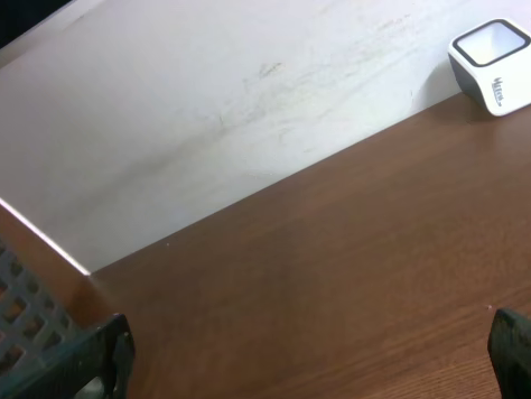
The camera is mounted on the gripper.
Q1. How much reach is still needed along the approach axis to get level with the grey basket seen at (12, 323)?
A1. about 18.2 cm

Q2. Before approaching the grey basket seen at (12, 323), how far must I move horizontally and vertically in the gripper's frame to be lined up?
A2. 28.2 cm to the left, 17.8 cm down

